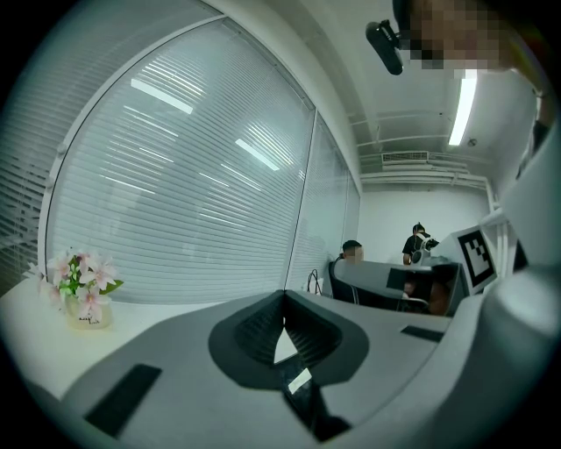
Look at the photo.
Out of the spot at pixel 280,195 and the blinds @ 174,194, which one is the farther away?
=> spot at pixel 280,195
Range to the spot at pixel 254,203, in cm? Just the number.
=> 60.6
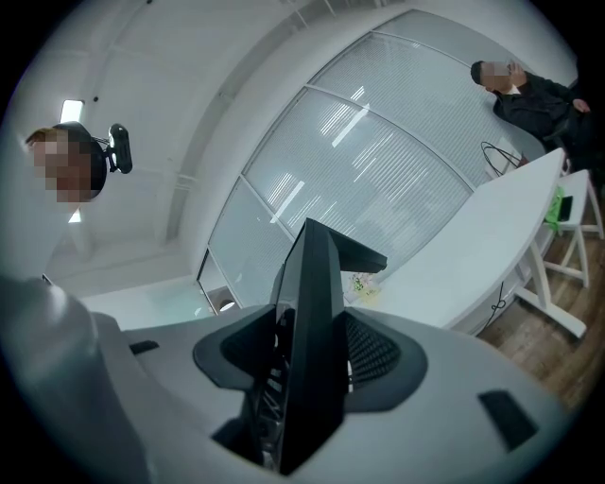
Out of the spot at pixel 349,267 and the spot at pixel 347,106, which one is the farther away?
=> spot at pixel 347,106
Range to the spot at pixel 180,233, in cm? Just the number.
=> 206.1
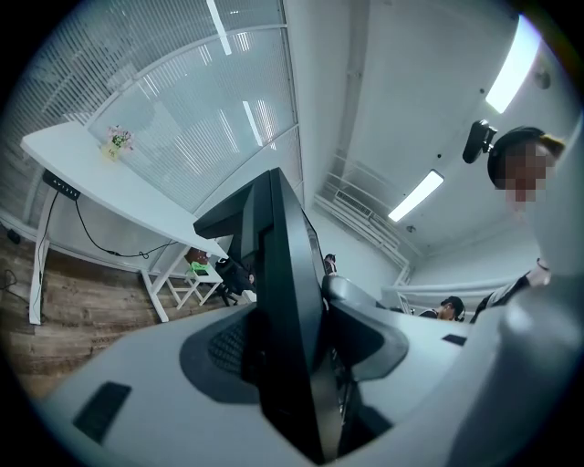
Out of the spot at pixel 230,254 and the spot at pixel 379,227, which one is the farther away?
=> spot at pixel 379,227
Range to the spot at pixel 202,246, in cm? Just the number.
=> 69.0
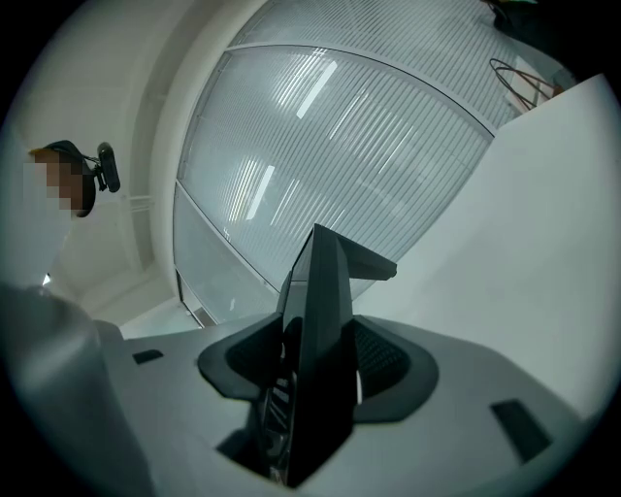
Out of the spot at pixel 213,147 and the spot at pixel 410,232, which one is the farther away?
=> spot at pixel 213,147
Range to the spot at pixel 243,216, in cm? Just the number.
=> 69.5
